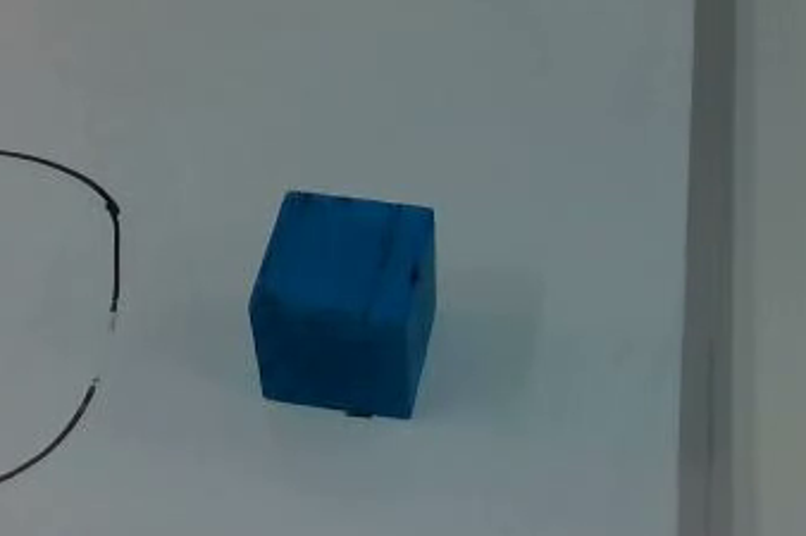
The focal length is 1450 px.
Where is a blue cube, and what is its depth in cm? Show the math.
Position in the image: (344, 296)
Edges: (324, 406), (361, 200)
Size in pixels = √((361 - 324)² + (406 - 200)²) = 209 px
True size ≈ 6.7 cm
Distance = focal length · true size / size in pixels = 1450 · 6.7 / 209 = 46.5 cm
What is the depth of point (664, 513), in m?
0.44
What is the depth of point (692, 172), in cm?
54.0
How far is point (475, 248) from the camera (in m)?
0.52
